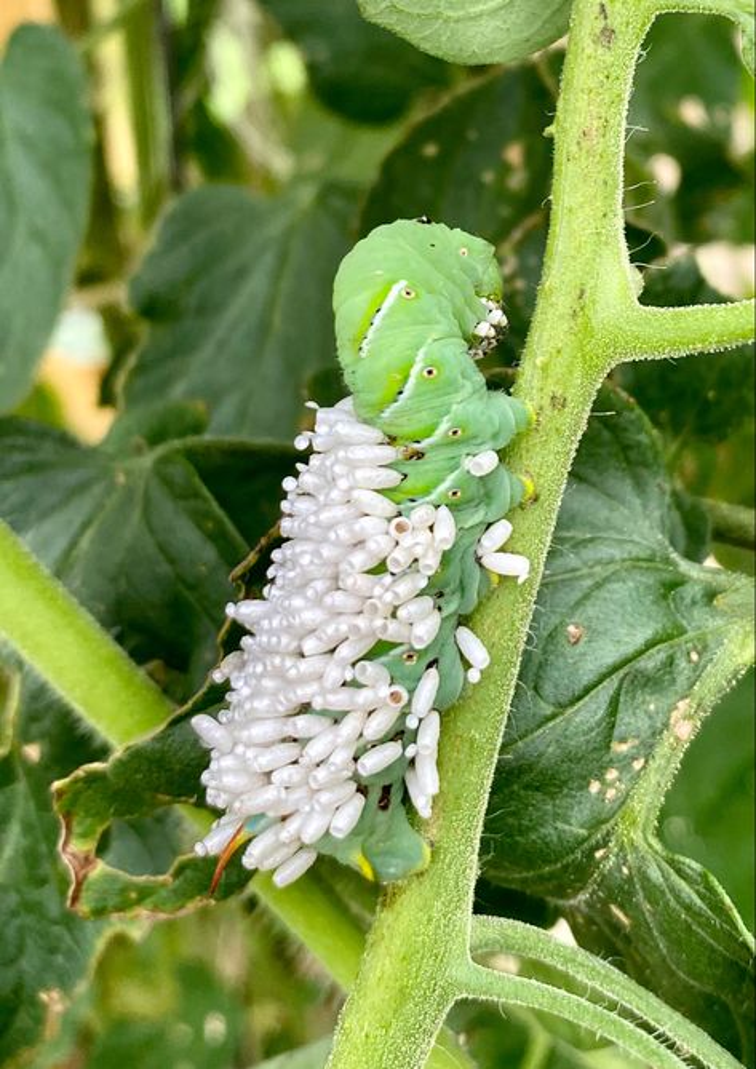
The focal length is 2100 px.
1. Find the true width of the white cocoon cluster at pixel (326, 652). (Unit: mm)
19 mm
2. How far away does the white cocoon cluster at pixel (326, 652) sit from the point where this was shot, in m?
0.16 m
